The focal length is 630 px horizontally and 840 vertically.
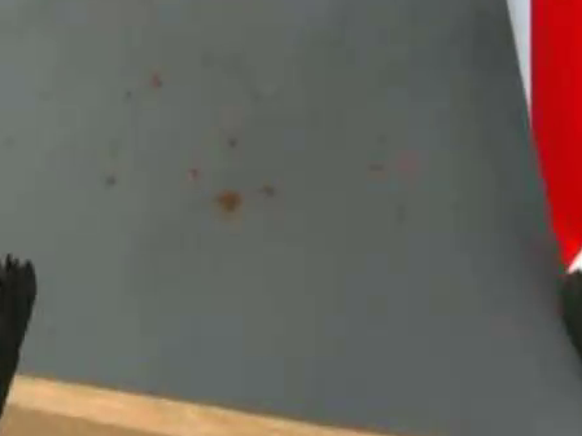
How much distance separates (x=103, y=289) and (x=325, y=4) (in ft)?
0.72

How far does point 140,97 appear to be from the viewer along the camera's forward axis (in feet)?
1.15

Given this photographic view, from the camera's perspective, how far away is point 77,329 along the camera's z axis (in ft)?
0.80

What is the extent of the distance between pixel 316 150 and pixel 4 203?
0.15 meters

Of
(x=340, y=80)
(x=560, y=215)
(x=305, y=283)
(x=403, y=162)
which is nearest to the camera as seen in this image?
(x=560, y=215)

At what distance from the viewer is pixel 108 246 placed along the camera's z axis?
0.892ft

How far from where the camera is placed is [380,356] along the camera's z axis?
22.8cm

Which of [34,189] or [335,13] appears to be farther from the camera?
[335,13]

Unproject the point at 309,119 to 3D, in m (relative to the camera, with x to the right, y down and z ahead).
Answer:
(0.009, -0.037, 0.328)

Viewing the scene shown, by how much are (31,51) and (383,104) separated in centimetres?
22.3

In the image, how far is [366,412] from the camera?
8.41 inches

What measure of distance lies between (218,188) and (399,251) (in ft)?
0.29

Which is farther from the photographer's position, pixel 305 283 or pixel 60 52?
pixel 60 52

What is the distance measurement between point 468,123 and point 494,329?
10.7 centimetres

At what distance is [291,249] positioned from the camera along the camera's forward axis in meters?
0.27

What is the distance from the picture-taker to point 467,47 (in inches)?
14.35

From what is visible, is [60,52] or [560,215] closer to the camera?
[560,215]

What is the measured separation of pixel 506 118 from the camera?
0.32 meters

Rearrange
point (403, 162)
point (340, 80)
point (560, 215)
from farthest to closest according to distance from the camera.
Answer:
1. point (340, 80)
2. point (403, 162)
3. point (560, 215)

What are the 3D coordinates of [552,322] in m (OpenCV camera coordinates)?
(0.094, 0.029, 0.234)

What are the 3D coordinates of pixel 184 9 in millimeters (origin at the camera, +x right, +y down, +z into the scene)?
(-71, -102, 420)

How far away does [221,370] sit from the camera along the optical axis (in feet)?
0.74

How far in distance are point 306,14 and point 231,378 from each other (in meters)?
0.23
